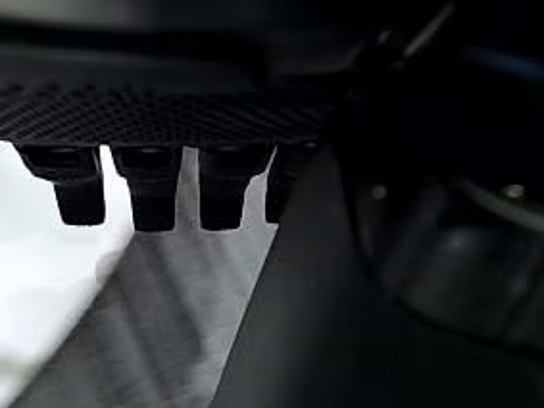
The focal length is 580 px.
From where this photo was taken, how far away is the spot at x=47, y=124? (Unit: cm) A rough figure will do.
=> It's about 8 cm away.
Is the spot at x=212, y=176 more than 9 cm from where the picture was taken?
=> yes
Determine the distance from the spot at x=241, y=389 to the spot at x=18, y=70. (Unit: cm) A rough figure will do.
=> approx 4 cm
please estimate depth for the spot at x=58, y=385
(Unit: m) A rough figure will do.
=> Close to 0.58 m.
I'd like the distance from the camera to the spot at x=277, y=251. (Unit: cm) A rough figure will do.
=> I'd estimate 6 cm.
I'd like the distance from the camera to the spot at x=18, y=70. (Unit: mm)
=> I'd say 62 mm.
